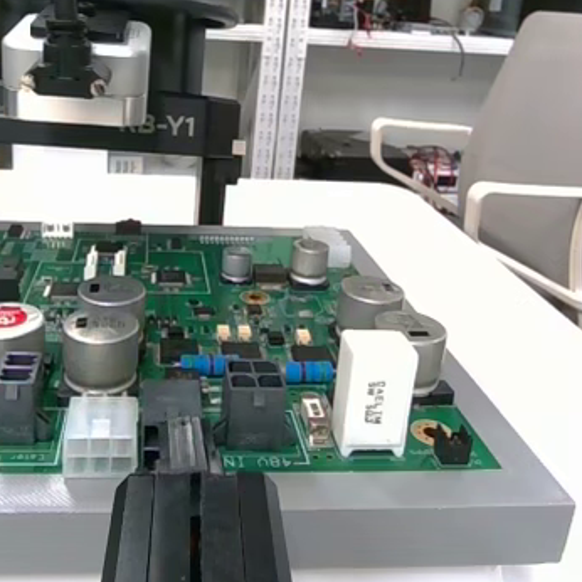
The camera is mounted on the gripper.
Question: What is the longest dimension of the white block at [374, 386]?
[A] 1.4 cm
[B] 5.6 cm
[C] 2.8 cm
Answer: [C] 2.8 cm

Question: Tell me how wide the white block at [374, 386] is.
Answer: 1.7 cm

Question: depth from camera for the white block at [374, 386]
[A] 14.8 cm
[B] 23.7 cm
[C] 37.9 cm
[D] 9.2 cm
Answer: [A] 14.8 cm

